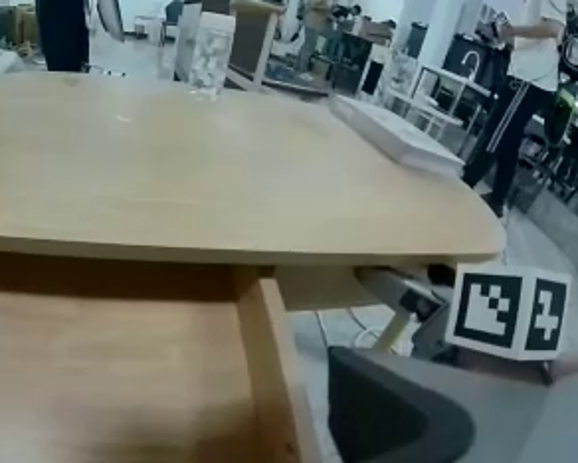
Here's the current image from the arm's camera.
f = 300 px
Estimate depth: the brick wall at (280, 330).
Not in this picture.
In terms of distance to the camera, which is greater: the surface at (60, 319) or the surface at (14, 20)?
The surface at (14, 20).
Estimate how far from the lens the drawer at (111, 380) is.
7.9 inches.
